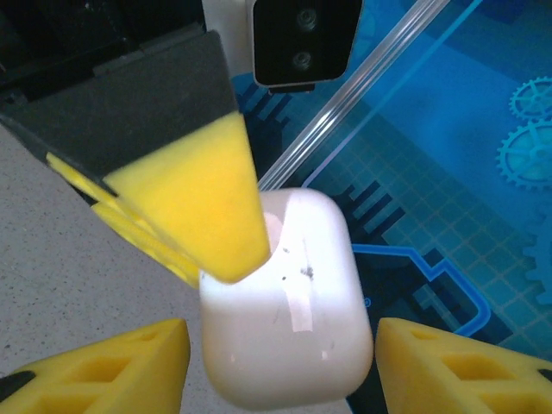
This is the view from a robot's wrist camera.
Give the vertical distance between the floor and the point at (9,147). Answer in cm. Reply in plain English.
Its height is 0.0 cm.
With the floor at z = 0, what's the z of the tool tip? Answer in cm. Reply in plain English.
The tips are 30.1 cm up.
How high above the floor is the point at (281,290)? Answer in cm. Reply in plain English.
Its height is 31.3 cm.
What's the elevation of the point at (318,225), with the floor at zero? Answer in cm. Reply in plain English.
It's 32.8 cm up.
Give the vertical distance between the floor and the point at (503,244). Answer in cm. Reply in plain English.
It's 37.4 cm up.
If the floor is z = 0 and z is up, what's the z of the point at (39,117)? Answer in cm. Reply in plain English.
Its height is 30.9 cm.
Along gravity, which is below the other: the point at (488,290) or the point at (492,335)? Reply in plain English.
The point at (492,335) is lower.
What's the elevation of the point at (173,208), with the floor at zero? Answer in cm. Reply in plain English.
Its height is 31.5 cm.
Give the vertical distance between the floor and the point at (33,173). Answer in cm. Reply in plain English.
Its height is 0.0 cm.
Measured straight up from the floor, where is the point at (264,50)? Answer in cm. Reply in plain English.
It's 35.1 cm up.
